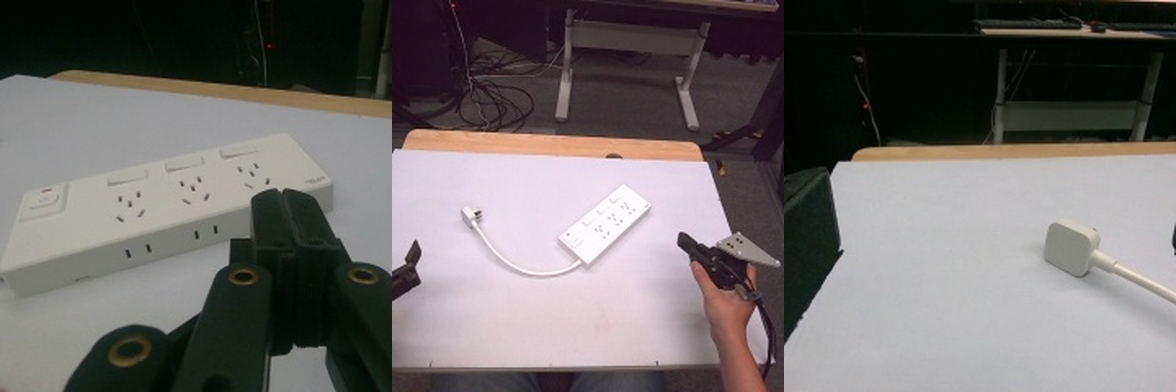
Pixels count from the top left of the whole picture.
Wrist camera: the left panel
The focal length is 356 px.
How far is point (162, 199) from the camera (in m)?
0.245
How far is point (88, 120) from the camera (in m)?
0.435
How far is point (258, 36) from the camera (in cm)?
192.4
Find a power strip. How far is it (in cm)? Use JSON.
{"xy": [165, 209], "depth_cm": 23.6}
